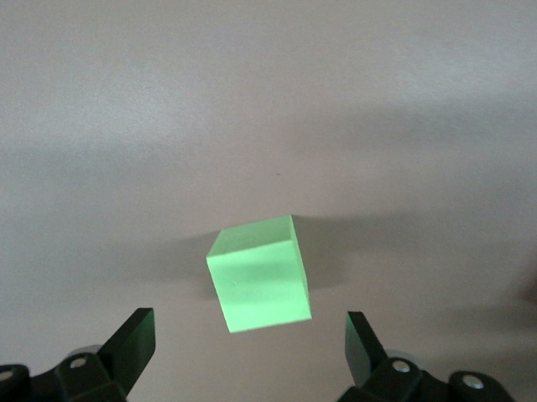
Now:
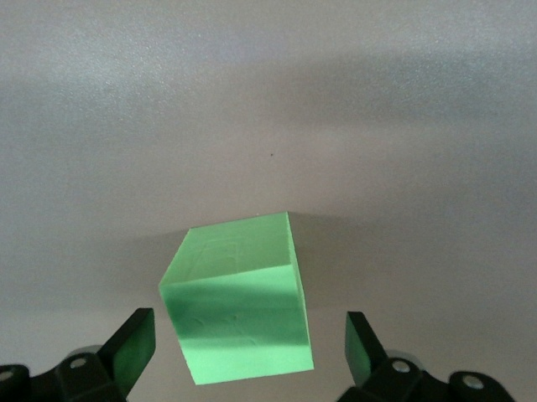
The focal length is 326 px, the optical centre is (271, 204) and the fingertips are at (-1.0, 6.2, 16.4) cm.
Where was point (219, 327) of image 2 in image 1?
[246, 287]
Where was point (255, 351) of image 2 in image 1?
[270, 304]
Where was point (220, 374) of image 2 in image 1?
[246, 323]
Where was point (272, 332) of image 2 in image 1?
[281, 289]
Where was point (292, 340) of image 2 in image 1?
[295, 295]
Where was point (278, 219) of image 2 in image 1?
[284, 218]
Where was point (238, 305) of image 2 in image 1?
[258, 270]
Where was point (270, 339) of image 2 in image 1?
[280, 295]
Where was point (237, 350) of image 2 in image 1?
[258, 304]
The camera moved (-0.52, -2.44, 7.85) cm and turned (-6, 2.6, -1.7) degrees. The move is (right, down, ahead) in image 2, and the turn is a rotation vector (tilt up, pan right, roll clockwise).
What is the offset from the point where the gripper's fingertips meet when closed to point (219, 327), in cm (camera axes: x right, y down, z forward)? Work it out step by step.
In image 1: (246, 287)
Lens distortion: small
Corrected for the turn = (246, 287) rotated by (6, -2.6, 1.7) degrees = (230, 251)
Parallax in y = 251 - 327 = -76 px
Pixels from centre = 251 - 204 = 47 px
Depth = (focal length × move down - pixels from centre × move ahead) / parallax = (326 × (-2.44) - 47 × 7.85) / (-76) = (-795.44 - 368.95) / (-76) = -1164.39 / (-76) = 15.3 cm
Right of the camera = (x - centre x) × depth / focal length = (219 - 271) × 15.3 / 326 = -2.4 cm
Down from the camera = (y - centre y) × depth / focal length = (327 - 204) × 15.3 / 326 = 5.8 cm
Offset = (right, down, depth) - fingertips = (-2.4, 5.8, 15.3) - (-1.0, 6.2, 16.4) = (-1.4, -0.4, -1.1) cm
Between the fingers? yes
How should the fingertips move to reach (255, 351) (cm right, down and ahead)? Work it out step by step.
In image 1: (270, 304)
Lens distortion: small
Corrected for the turn = (270, 304) rotated by (6, -2.6, 1.7) degrees = (253, 268)
Parallax in y = 268 - 351 = -83 px
Pixels from centre = 268 - 204 = 64 px
Depth = (focal length × move down - pixels from centre × move ahead) / parallax = (326 × (-2.44) - 64 × 7.85) / (-83) = (-795.44 - 502.4) / (-83) = -1297.84 / (-83) = 15.6 cm
Right of the camera = (x - centre x) × depth / focal length = (255 - 271) × 15.6 / 326 = -0.8 cm
Down from the camera = (y - centre y) × depth / focal length = (351 - 204) × 15.6 / 326 = 7.0 cm
Offset = (right, down, depth) - fingertips = (-0.8, 7.0, 15.6) - (-1.0, 6.2, 16.4) = (0.2, 0.8, -0.8) cm
Between the fingers? yes
